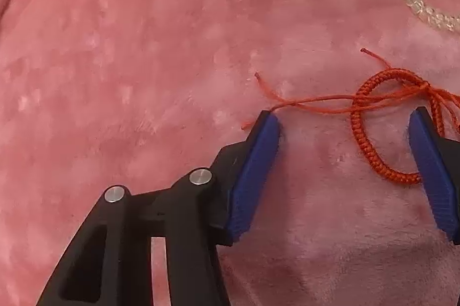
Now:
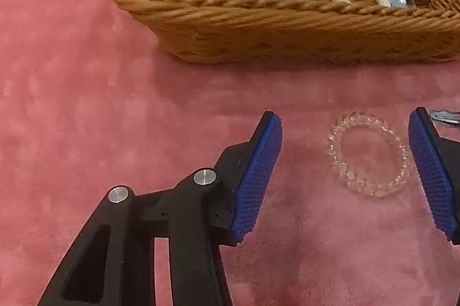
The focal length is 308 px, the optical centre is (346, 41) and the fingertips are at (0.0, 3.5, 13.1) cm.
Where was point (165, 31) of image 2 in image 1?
out of view
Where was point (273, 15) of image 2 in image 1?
out of view
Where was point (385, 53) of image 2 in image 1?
out of view
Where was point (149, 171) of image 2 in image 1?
[235, 37]
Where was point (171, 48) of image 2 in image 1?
out of view
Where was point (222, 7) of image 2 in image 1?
out of view
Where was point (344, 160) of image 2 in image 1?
[421, 0]
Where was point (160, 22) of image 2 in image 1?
out of view
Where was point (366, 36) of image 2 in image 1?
out of view
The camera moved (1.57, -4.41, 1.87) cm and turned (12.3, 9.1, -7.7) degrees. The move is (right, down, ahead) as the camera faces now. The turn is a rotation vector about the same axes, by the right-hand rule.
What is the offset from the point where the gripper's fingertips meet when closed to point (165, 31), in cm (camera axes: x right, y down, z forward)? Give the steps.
In image 1: out of view, so can't triangulate
Depth by eye ≈ 14.6 cm
Right of the camera ≈ -9.8 cm
Down from the camera ≈ -0.5 cm
Offset = (right, down, depth) − fingertips = (-9.8, -0.5, 14.6) − (0.0, 3.5, 13.1) = (-9.8, -4.0, 1.5) cm
Is that point where the fingertips would close? no
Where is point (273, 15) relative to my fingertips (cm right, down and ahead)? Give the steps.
In image 1: out of view, so can't triangulate
Depth by eye ≈ 14.0 cm
Right of the camera = (x − centre x) × depth / focal length = (273 − 346) × 14.0 / 308 = -3.3 cm
Down from the camera = (y − centre y) × depth / focal length = (15 − 41) × 14.0 / 308 = -1.2 cm
Offset = (right, down, depth) − fingertips = (-3.3, -1.2, 14.0) − (0.0, 3.5, 13.1) = (-3.3, -4.7, 0.9) cm
Is that point where the fingertips would close? no
